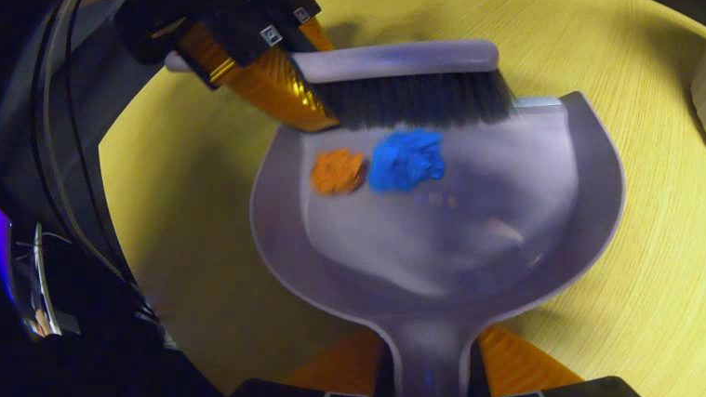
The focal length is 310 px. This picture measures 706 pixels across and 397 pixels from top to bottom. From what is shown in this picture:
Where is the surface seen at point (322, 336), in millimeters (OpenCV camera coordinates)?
(-28, 112, 196)

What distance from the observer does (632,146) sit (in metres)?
0.15

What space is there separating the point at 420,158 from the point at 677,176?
0.20 metres

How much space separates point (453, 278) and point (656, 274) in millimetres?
145

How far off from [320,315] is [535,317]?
0.15 meters

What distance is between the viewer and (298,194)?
19.6cm

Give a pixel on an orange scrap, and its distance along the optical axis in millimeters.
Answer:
[337,171], 189 millimeters

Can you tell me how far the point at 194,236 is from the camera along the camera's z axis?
0.29 meters

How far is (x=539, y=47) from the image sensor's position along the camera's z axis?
216mm

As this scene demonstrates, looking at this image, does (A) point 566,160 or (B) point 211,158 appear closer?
(A) point 566,160

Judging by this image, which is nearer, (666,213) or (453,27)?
(666,213)

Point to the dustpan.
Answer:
(438, 221)

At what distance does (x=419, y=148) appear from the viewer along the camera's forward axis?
0.17 meters

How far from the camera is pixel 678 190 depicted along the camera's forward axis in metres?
0.12

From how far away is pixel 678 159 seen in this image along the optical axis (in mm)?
123

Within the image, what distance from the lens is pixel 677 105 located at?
131mm

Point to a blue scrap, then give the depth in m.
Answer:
[406, 159], 0.176 m

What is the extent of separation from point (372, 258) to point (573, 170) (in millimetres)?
132

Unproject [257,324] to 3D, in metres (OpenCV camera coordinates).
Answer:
(-0.087, 0.118, 0.222)

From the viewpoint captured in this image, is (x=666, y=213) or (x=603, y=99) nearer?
(x=666, y=213)
